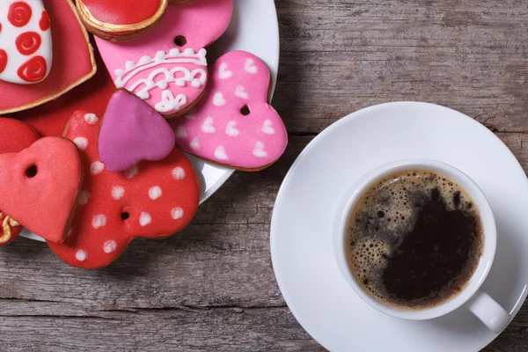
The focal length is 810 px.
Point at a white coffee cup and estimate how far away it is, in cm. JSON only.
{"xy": [476, 279], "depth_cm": 40.0}
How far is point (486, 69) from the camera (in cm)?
46.4
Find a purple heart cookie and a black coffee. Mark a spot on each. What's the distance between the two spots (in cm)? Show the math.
Purple heart cookie: at (132, 133), depth ≈ 40.1 cm
Black coffee: at (415, 238), depth ≈ 40.7 cm
Gap in the image plane ≈ 15.1 cm
Depth gap = 40.7 - 40.1 = 0.6 cm
Total distance = √(gap in the image plane² + depth gap²) = √(15.1² + 0.6²) = 15.1 cm
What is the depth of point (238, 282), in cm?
46.5
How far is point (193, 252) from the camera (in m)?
0.463
